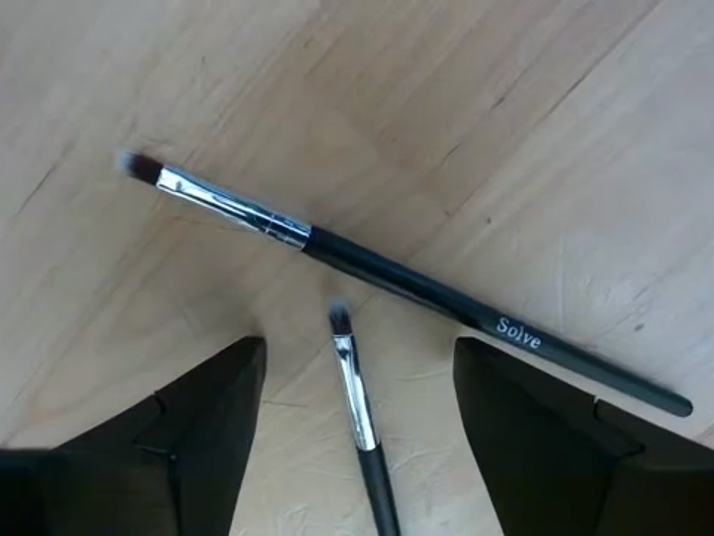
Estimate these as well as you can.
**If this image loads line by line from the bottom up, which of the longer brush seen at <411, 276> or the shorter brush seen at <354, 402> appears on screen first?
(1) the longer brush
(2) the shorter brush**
2

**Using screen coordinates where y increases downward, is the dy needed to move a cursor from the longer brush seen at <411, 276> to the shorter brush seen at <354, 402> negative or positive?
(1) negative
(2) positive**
2

